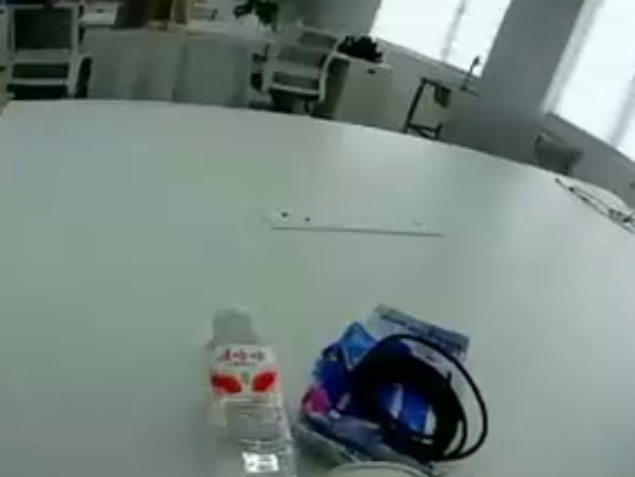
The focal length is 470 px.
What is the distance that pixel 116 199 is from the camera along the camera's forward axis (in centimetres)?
58.5

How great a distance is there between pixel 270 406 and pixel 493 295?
0.434 metres

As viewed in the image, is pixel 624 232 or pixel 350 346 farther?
pixel 624 232

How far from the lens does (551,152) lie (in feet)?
8.147

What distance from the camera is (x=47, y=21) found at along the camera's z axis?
2.134 metres

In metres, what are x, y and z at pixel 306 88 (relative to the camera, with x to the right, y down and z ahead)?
(-0.098, -1.149, 3.451)

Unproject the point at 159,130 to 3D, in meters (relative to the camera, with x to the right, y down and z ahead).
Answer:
(-0.307, -0.219, 0.868)

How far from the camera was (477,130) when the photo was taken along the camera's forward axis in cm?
328.9

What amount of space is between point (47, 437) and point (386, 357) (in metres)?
0.277

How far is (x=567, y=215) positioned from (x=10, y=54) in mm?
2906

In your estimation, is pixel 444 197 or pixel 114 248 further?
pixel 444 197

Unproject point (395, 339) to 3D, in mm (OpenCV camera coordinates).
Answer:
(68, 87, 397)

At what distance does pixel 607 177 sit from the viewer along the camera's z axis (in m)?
2.399

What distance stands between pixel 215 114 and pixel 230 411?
0.889 metres

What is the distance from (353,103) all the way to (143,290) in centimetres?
336.0

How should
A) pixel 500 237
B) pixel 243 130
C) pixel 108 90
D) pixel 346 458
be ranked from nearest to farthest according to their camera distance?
pixel 346 458, pixel 500 237, pixel 243 130, pixel 108 90

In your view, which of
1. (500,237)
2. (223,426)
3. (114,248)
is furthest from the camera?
(500,237)

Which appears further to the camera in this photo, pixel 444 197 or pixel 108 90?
pixel 108 90

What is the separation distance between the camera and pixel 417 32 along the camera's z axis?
398.1cm

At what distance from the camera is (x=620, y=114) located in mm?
2353

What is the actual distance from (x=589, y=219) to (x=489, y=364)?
102.1 cm

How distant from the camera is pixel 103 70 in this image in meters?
1.042

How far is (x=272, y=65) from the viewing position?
331.4 cm
